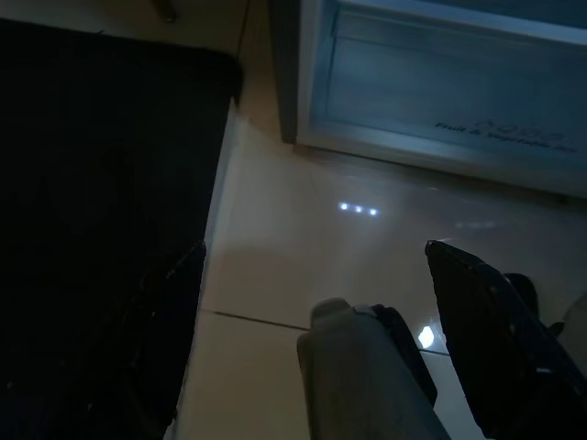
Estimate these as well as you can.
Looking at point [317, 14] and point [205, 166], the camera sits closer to point [317, 14].
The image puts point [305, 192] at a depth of 55.3 cm.
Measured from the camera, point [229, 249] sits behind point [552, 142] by 14.1 cm.
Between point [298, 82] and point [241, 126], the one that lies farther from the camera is point [241, 126].
